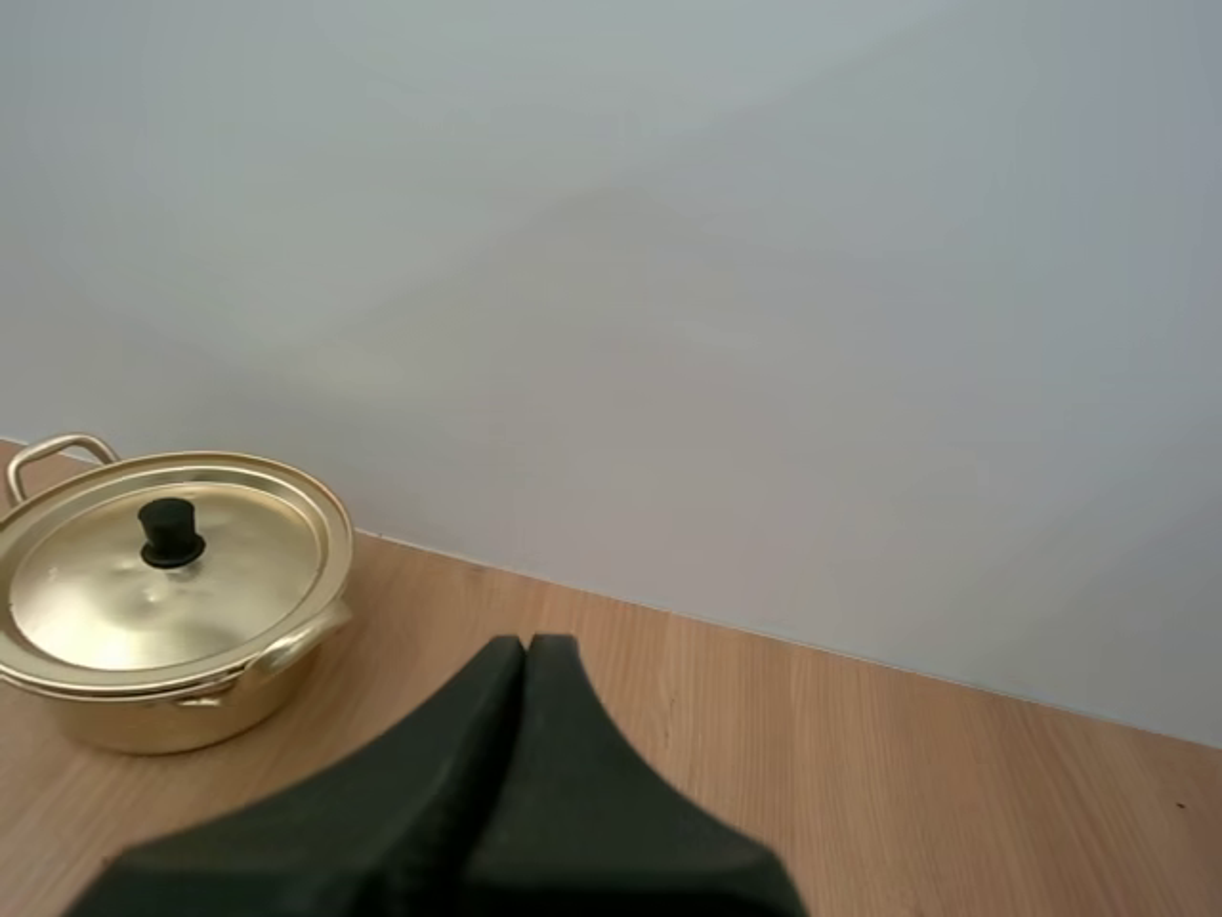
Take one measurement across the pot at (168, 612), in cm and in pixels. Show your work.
Actual span: about 16.2 cm
Edge pixels: (154, 752), (188, 453)
Span in pixels = sqrt((188 - 154)^2 + (752 - 453)^2) = 301 px
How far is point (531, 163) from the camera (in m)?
0.354
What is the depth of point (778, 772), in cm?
40.6
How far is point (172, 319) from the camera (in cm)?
43.7
